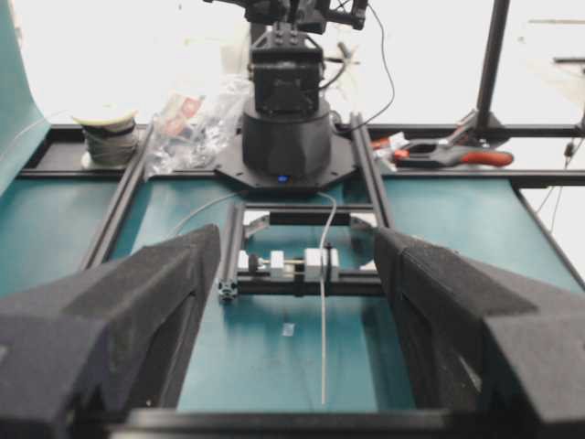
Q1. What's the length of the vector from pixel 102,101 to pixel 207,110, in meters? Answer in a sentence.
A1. The distance separating pixel 102,101 and pixel 207,110 is roughly 0.156 meters.

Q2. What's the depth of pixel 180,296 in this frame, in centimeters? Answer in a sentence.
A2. Measured from the camera, pixel 180,296 is 12.6 centimeters away.

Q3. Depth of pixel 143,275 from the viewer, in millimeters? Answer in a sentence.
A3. Seen from the camera, pixel 143,275 lies at a depth of 114 millimeters.

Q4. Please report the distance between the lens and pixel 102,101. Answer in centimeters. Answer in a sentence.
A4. Seen from the camera, pixel 102,101 lies at a depth of 86.5 centimeters.

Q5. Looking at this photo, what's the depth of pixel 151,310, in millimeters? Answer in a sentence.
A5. Pixel 151,310 lies at roughly 105 millimeters from the camera.

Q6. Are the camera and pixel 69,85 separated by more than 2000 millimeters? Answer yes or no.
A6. no

